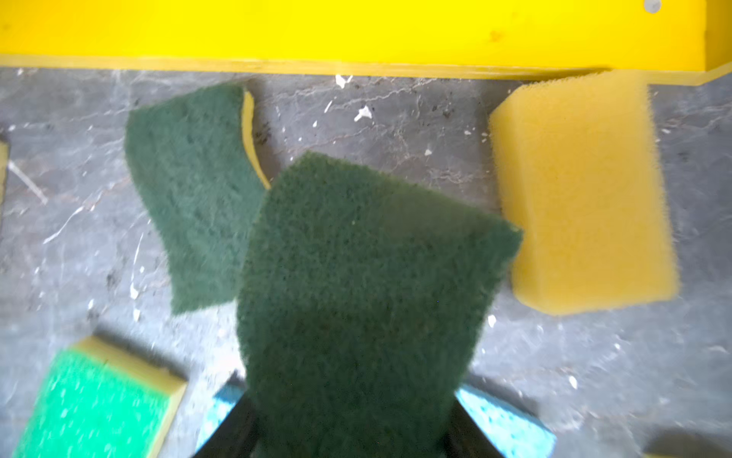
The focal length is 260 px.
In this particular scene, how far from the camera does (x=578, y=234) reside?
13.0 centimetres

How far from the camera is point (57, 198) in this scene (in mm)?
162

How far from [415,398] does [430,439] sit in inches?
0.43

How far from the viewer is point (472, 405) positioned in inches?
5.59

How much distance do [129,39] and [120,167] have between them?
71 mm

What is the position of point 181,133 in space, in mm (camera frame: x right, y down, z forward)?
(-92, -48, 138)

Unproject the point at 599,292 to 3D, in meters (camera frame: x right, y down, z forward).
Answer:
(0.124, 0.029, 0.128)

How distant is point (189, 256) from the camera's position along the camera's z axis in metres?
0.14

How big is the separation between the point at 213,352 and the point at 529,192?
0.20 m

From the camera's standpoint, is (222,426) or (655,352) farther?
(655,352)

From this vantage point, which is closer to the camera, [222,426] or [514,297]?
[222,426]

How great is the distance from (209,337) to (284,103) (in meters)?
0.14

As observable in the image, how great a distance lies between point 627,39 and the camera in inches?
5.71

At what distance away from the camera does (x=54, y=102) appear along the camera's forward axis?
0.534 feet

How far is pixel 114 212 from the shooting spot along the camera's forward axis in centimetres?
16.1

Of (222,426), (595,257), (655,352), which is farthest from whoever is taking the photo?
(655,352)

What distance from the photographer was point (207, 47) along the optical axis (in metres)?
0.15

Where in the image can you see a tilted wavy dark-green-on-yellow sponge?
(369, 284)
